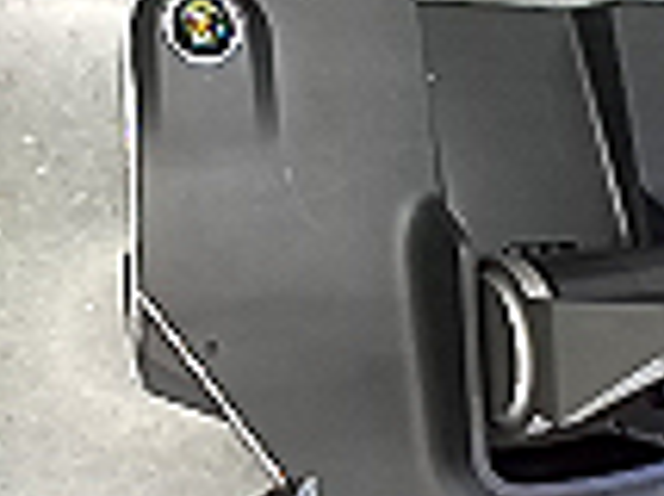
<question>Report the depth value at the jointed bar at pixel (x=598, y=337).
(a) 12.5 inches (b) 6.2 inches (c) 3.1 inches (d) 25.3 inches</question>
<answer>a</answer>
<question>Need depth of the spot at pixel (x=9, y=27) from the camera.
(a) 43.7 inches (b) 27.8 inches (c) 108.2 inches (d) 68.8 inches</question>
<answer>b</answer>
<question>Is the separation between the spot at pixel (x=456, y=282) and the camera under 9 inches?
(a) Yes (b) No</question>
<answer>b</answer>
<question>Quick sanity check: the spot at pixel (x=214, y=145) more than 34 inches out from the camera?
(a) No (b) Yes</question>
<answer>a</answer>
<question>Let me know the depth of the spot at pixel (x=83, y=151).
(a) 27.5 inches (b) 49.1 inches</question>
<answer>a</answer>
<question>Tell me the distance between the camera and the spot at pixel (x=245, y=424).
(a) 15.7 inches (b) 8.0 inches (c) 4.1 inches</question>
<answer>a</answer>
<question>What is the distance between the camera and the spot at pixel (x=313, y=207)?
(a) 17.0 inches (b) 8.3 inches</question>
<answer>a</answer>
